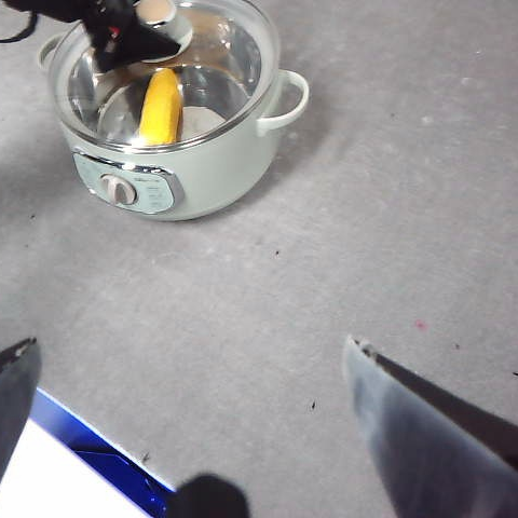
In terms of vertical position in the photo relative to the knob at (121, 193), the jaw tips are further down.
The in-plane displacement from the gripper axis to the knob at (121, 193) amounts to 8.0 cm left and 4.6 cm down.
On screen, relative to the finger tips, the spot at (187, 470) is lower.
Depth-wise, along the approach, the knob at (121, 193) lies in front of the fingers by 37.1 cm.
